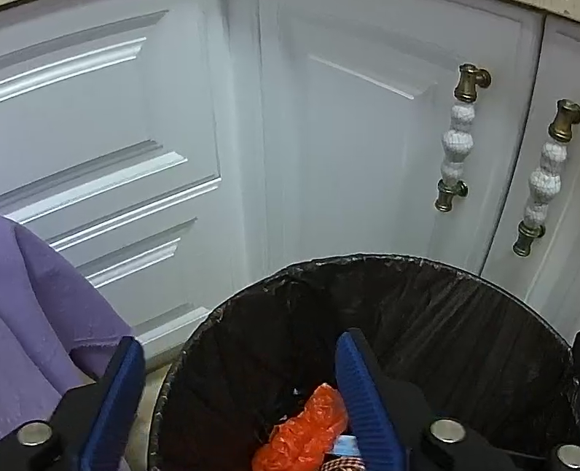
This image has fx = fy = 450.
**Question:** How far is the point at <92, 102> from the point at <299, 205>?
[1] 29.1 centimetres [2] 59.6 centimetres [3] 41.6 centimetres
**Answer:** 1

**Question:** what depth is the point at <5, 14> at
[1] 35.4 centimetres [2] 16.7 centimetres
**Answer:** 1

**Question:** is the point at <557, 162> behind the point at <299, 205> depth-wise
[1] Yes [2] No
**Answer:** 2

